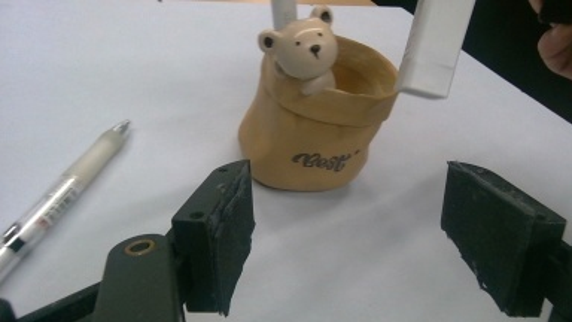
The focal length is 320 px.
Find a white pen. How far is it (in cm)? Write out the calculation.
Position in the image: (24, 233)
Opposite edges: (51, 188), (69, 205)
Size in the image = √((69 − 51)² + (205 − 188)²) = 25 px
Real size ≈ 1.1 cm
Distance = focal length × real size / size in the image = 320 × 1.1 / 25 = 14.1 cm
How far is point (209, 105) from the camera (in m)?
0.245
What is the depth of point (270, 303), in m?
0.158
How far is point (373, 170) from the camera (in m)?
0.246
